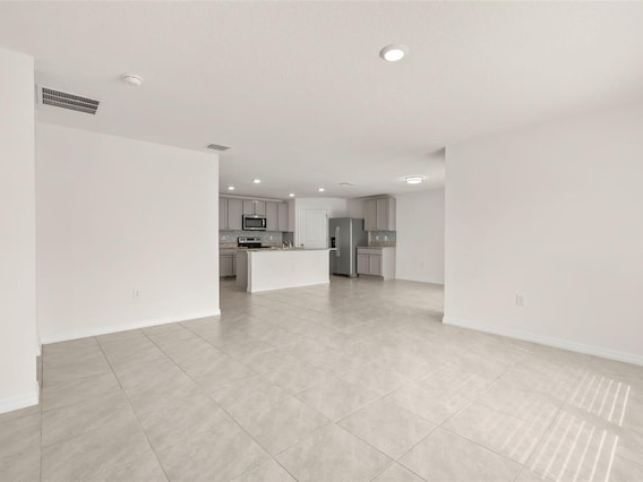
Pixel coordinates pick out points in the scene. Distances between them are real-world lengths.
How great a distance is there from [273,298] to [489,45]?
529 centimetres

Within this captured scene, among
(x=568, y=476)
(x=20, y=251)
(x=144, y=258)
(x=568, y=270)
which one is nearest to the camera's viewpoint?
(x=568, y=476)

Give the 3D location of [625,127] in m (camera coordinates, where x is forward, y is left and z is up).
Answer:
(3.00, -2.93, 1.10)

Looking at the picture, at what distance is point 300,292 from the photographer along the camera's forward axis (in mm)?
6926

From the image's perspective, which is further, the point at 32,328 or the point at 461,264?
the point at 461,264

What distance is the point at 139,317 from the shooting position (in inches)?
164

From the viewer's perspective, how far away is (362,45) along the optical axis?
6.81ft

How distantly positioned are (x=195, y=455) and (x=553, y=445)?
2016 millimetres

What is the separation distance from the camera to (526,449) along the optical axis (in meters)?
1.74

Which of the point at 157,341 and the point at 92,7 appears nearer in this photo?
the point at 92,7

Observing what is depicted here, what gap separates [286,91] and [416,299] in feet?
15.6

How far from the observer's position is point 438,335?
3835 mm

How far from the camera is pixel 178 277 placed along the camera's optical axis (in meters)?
4.50

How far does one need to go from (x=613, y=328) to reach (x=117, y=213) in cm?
566

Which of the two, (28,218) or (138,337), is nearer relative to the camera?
(28,218)

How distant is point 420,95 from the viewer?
110 inches

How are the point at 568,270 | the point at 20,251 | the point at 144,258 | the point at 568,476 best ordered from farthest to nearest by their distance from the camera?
the point at 144,258
the point at 568,270
the point at 20,251
the point at 568,476

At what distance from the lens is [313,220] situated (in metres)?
10.3

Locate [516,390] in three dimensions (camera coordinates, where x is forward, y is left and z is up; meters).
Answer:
(2.43, -1.52, -1.17)

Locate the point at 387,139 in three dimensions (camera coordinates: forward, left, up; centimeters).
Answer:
(406, -86, 131)

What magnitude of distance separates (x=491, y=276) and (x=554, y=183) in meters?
1.26

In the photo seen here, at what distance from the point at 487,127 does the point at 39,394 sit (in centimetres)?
486

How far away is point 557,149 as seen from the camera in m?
3.38
